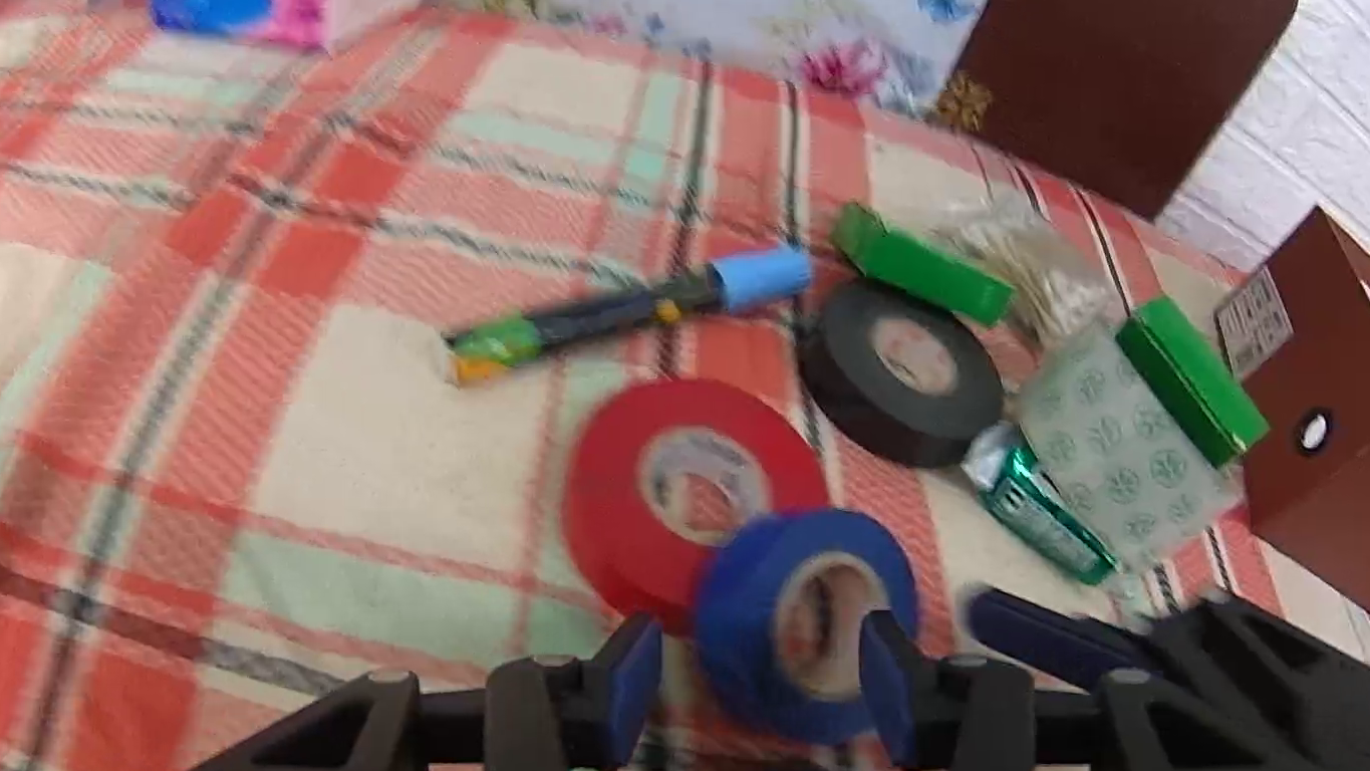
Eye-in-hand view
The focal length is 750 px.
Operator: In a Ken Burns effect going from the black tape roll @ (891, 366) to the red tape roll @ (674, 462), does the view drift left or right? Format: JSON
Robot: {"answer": "left"}
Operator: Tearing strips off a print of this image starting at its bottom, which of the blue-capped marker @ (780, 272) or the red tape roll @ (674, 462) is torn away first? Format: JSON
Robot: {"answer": "the red tape roll"}
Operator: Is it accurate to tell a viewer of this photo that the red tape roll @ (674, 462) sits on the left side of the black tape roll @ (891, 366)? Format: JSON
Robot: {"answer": "yes"}
